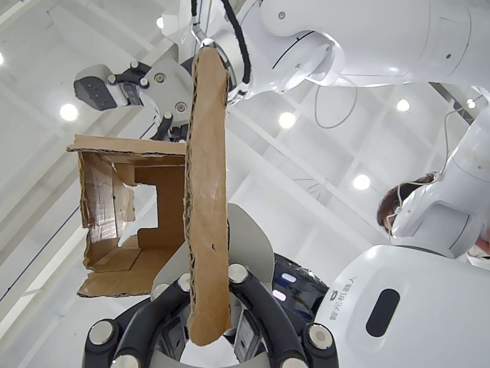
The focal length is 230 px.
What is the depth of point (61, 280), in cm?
357.1
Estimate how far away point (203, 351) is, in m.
3.505
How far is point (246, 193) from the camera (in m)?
3.897
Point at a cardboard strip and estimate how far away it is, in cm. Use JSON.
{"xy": [206, 167], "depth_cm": 8.1}
